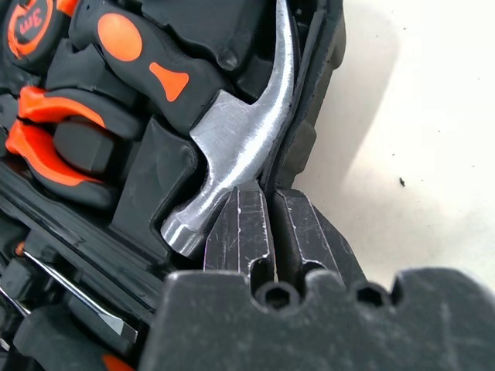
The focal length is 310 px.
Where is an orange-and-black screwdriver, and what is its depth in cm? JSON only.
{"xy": [182, 84], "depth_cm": 12.4}
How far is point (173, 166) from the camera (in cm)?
12.8
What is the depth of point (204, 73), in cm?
12.2
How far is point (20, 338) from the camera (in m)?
0.145
